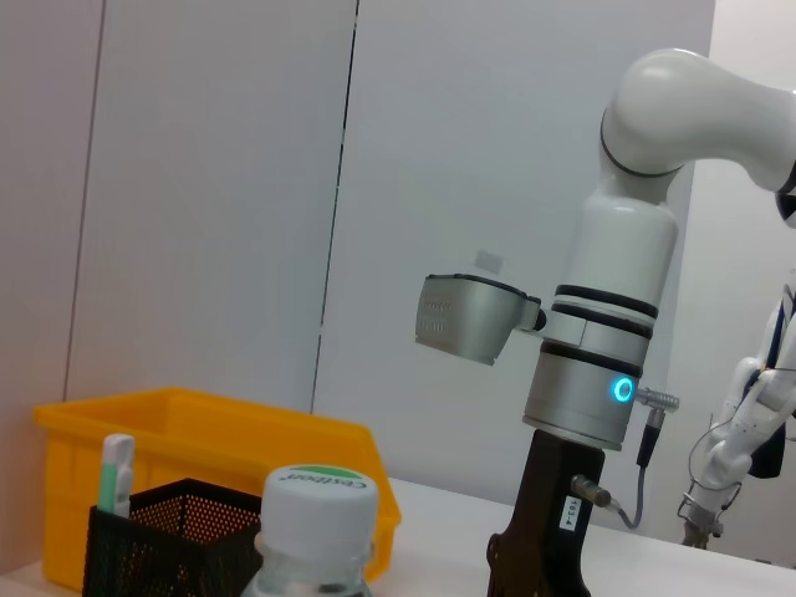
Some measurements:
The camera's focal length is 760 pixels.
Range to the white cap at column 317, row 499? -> Around 19.8 cm.
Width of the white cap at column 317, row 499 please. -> About 3.1 cm.
